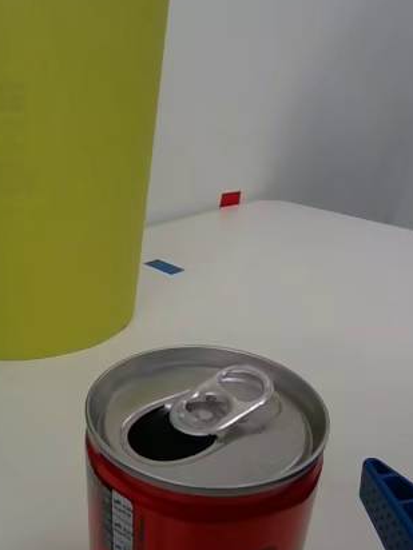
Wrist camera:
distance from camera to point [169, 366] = 12.8 centimeters
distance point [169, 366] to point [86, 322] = 21.7 centimeters
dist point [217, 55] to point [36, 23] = 40.9 centimeters
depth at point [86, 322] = 33.4 centimeters
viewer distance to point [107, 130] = 29.5 centimeters
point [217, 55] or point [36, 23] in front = point [36, 23]
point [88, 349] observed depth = 34.1 centimeters
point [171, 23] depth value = 56.1 centimeters
